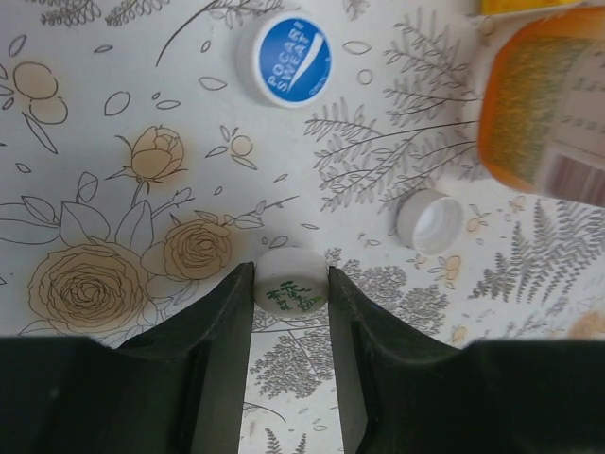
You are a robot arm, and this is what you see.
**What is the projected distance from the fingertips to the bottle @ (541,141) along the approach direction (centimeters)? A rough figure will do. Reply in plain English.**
Estimated 3 cm.

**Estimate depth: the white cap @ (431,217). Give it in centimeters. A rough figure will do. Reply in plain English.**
That's 18 cm.

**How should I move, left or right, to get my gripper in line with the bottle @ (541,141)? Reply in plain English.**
My answer: right.

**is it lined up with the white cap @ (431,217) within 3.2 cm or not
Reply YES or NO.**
NO

